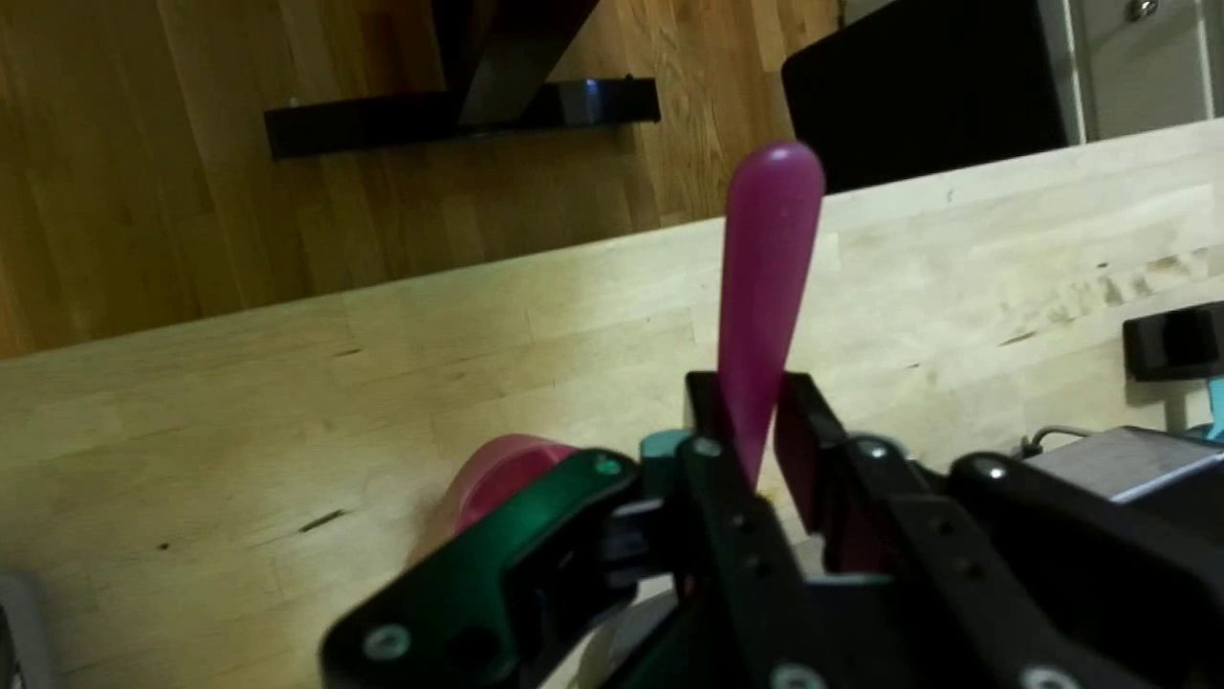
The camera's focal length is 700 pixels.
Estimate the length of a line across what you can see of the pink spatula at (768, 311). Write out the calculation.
Real span ~ 1.6 cm
Opposite edges: (721, 302), (796, 317)
Span in the image = sqrt((796 - 721)**2 + (317 - 302)**2) = 76 px
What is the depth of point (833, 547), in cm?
13.2
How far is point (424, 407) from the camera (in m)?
0.35
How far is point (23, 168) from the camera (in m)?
1.01
